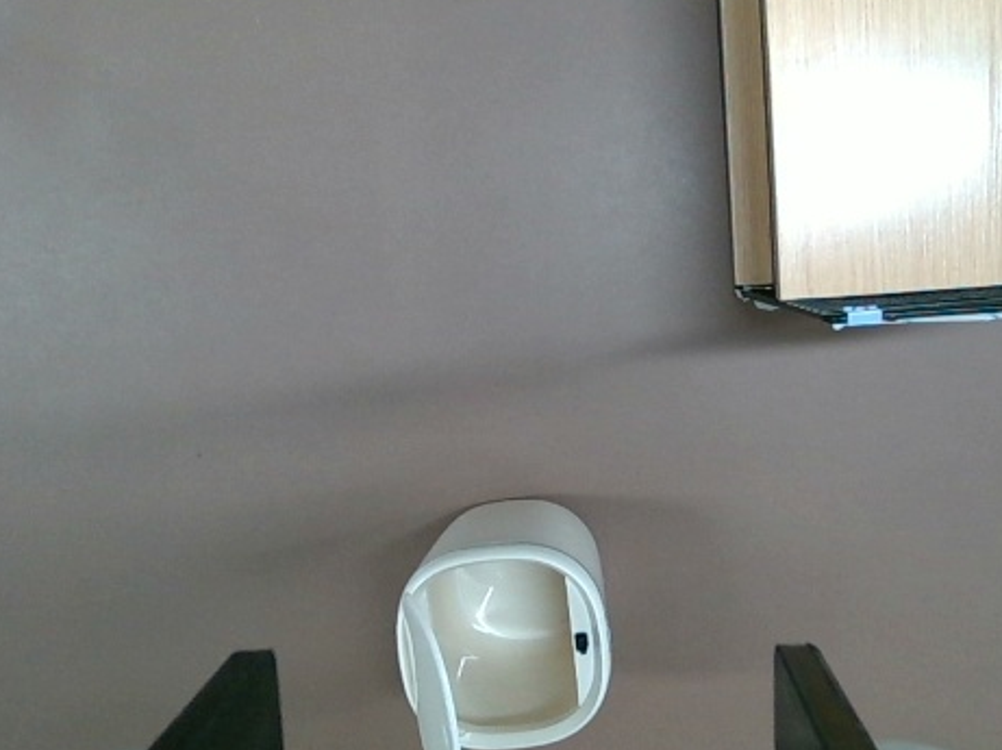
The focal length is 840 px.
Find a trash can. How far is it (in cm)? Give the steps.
Pixel: (503, 638)
Endpoints: (403, 672), (610, 631)
Apparent size = sqrt((610 - 403)^2 + (672 - 631)^2) = 211 px
Real size ≈ 13.5 cm
Distance = focal length * real size / apparent size = 840 * 13.5 / 211 = 53.7 cm
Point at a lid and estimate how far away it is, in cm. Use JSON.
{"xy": [435, 707], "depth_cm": 50.1}
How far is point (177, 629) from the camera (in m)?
0.667
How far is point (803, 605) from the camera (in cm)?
65.8
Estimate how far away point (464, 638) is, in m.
0.520
